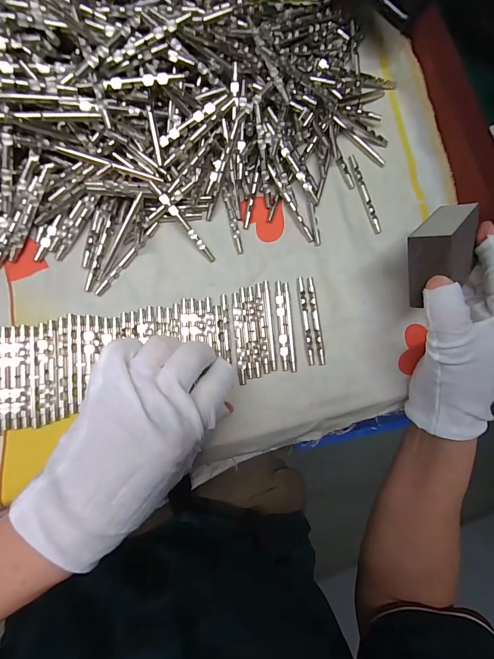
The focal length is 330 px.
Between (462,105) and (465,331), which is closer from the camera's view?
(465,331)

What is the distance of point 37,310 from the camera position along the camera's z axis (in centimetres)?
22.9

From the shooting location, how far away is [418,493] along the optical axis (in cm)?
25.9

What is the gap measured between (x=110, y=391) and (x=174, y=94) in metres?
0.202

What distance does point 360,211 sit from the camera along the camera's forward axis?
271mm

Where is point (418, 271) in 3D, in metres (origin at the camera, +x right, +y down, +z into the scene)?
(0.111, -0.037, 0.210)

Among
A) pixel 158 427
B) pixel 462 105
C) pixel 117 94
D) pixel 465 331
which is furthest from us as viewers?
pixel 462 105

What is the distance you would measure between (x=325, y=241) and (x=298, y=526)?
0.344 m

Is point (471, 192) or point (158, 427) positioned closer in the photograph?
point (158, 427)

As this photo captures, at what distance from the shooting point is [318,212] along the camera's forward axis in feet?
0.874

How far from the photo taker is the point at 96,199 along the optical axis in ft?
0.758

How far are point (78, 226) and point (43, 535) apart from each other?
0.190 metres

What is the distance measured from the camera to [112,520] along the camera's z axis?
0.170 metres

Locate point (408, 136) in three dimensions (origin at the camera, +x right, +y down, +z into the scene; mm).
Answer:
(142, -170, 287)

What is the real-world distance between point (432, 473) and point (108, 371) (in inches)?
9.61

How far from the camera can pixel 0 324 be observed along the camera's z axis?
0.223 metres

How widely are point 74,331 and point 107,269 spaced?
49 millimetres

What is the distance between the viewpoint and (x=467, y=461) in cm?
23.8

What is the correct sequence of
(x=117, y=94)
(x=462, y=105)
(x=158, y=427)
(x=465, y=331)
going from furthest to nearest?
(x=462, y=105) > (x=117, y=94) > (x=465, y=331) > (x=158, y=427)

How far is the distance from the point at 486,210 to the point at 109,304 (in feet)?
0.988

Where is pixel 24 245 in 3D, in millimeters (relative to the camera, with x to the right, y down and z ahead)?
(-157, -59, 229)

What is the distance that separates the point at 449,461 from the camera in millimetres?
239

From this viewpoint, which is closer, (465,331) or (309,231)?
(465,331)
